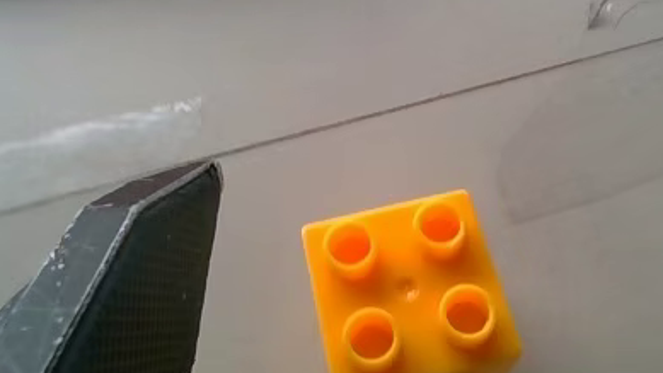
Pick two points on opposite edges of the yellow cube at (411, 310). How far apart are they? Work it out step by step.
Actual size ≈ 3.2 cm
Endpoints: (322, 333), (502, 288)
Size in the image = √((502 - 322)² + (333 - 288)²) = 186 px
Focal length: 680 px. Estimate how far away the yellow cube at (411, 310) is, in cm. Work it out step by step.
Depth = focal length · actual size / size in the image = 680 · 3.2 / 186 = 11.7 cm
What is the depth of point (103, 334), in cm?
6.4
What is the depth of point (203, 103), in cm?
19.1
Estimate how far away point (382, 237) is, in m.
0.124
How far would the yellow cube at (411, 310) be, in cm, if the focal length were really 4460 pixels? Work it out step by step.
Depth = focal length · actual size / size in the image = 4460 · 3.2 / 186 = 76.7 cm
